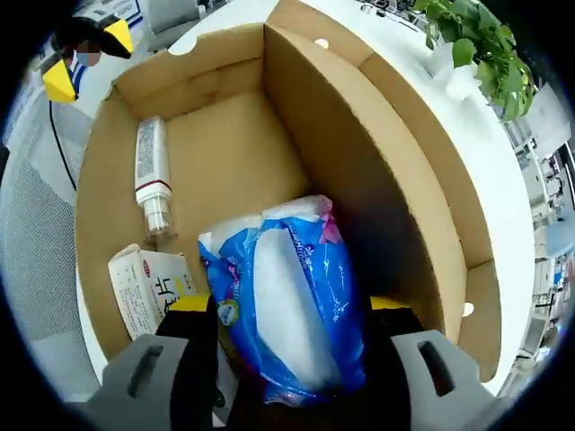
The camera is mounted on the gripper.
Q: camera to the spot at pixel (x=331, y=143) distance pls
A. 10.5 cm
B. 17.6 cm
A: A
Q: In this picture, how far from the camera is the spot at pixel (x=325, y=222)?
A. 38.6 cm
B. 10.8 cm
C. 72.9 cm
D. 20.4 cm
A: B
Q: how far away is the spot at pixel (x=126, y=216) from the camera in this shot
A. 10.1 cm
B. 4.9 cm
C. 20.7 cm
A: A
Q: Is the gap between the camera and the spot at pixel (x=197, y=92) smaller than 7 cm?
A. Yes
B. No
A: B
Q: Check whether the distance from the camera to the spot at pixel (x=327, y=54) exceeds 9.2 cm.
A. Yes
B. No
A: A
